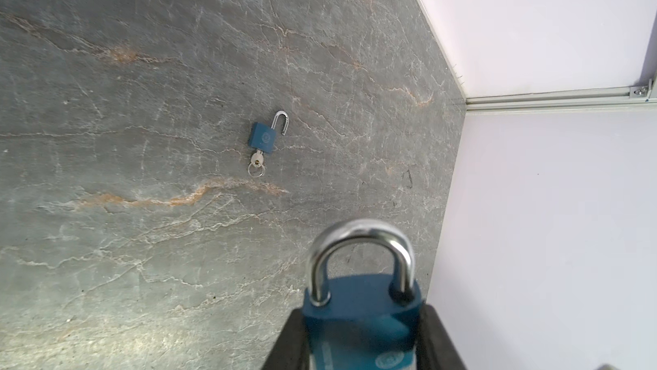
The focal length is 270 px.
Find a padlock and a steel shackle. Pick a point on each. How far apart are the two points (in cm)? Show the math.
Padlock: pixel (363, 323), depth ≈ 7.9 cm
Steel shackle: pixel (349, 232), depth ≈ 7.6 cm
Difference across the image ≈ 2.6 cm
Depth difference = 7.9 − 7.6 = 0.3 cm
Total distance = √(difference across the image² + depth difference²) = √(2.6² + 0.3²) = 2.6 cm
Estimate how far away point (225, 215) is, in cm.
27.0
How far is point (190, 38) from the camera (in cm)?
23.5
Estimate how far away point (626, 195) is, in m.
0.578
